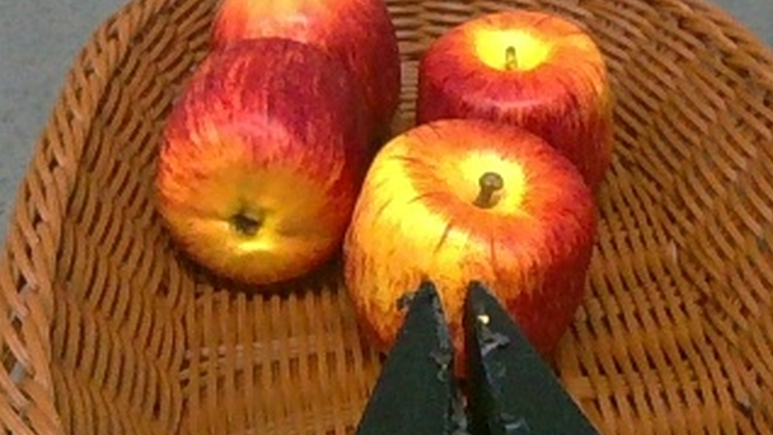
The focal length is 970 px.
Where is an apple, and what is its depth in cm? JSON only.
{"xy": [266, 139], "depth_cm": 27.7}
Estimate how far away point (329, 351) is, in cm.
28.7
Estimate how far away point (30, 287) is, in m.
0.230
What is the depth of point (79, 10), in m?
0.502
